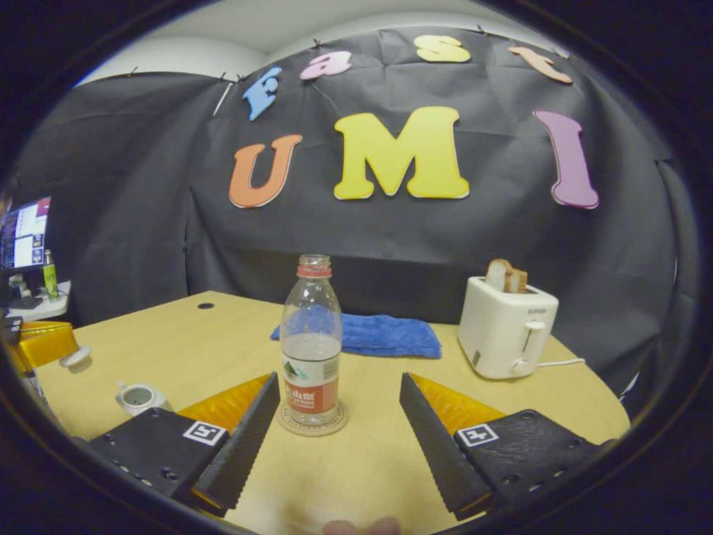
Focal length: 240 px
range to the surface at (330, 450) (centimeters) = 17.8
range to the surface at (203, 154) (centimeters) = 97.9
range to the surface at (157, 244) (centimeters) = 84.8
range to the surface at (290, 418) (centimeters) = 21.5
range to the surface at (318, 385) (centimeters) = 19.5
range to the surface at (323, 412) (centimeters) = 20.8
